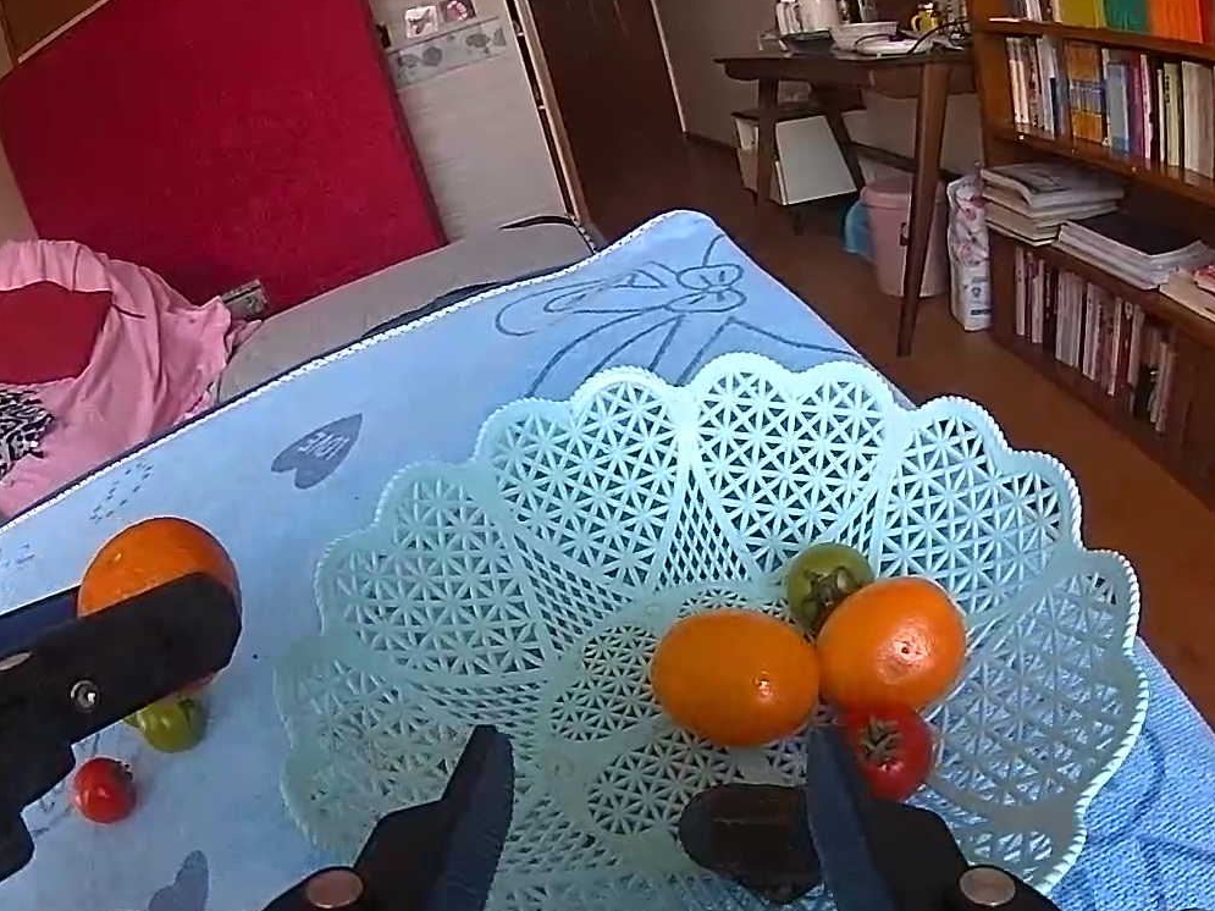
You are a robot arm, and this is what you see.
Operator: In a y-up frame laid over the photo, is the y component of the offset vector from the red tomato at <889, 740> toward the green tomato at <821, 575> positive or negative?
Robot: positive
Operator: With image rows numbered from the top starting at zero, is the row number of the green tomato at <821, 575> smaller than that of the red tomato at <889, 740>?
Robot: yes
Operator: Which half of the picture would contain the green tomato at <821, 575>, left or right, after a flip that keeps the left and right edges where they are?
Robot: right
